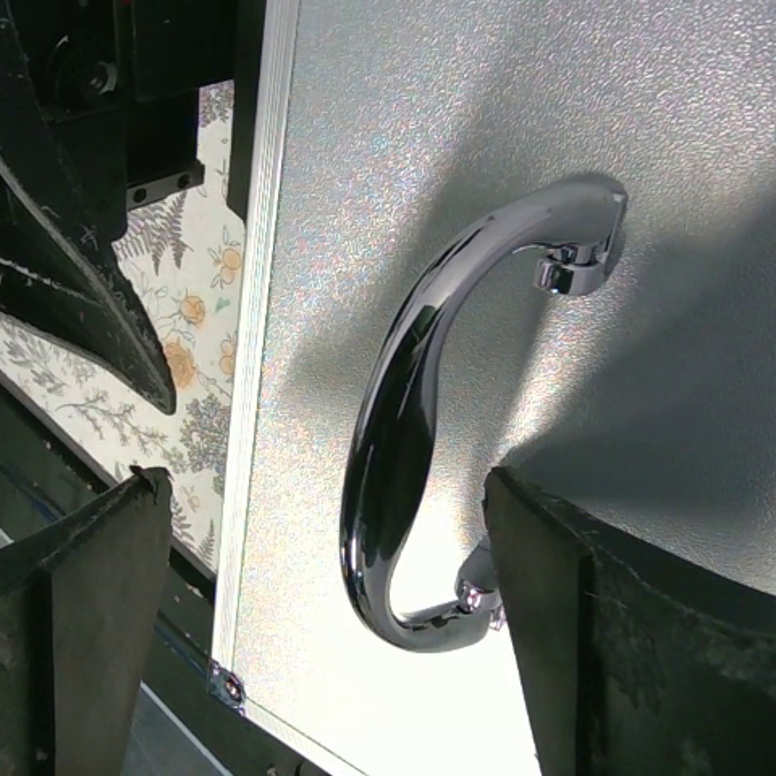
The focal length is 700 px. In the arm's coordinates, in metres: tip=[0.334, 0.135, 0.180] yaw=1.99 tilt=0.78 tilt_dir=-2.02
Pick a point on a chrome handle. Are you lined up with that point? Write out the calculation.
Chrome handle: at (561, 219)
Where the gripper would land if lowered straight down: (377, 450)
Gap right in the picture ≈ 0.042 m
Gap up in the picture ≈ 0.055 m
Picture right, in the arm's axes = (cos(yaw), sin(yaw)) = (cos(1.99), sin(1.99)) = (-0.407, 0.913)
Picture up, in the arm's axes = (-sin(yaw), cos(yaw)) = (-0.913, -0.407)
Move = gap right × picture right + gap up × picture up = 0.042 × (-0.407, 0.913) + 0.055 × (-0.913, -0.407) = (-0.067, 0.016) m
Target = tip + move = (0.334, 0.135) + (-0.067, 0.016) = (0.267, 0.151) m
Distance to move = √((-0.067)² + 0.016²) = 0.069 m
Lined up (within 0.02 m)? 0.069 ≥ 0.02, so no
